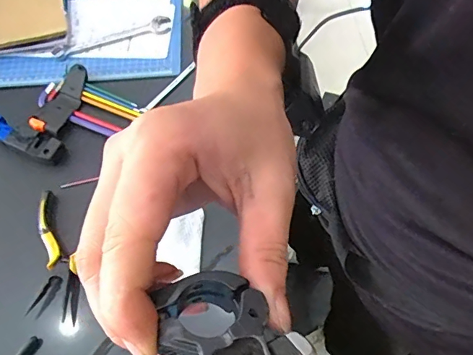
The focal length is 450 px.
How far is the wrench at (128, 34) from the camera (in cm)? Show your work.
Opposite edges: (55, 53), (171, 25)
Physical span across the view: about 17.2 cm
Span in the image = sqrt((171 - 55)^2 + (53 - 25)^2) = 119 px
Distance from the camera = focal length * physical span / span in the image = 450 * 17.2 / 119 = 65.0 cm
